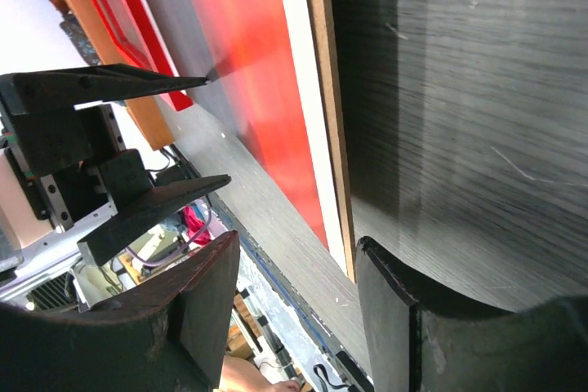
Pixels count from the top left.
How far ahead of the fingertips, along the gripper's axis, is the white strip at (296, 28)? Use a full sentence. The forward offset of the white strip at (296, 28) from the gripper's fingertips along the approach axis is 3.5 centimeters.
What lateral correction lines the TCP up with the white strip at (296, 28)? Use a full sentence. Measured sideways from the fingers, the position of the white strip at (296, 28) is 0.1 centimeters right.
